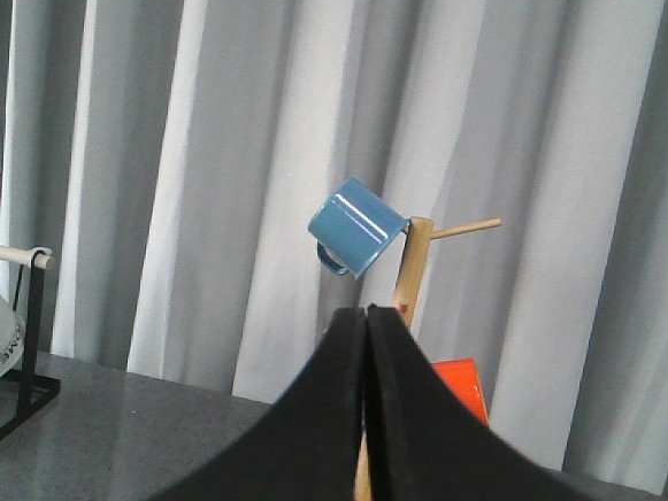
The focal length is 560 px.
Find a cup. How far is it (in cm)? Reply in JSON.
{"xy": [353, 225], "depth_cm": 48.9}
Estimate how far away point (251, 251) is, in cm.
70.4
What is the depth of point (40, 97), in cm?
66.9
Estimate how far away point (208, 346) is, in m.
0.717
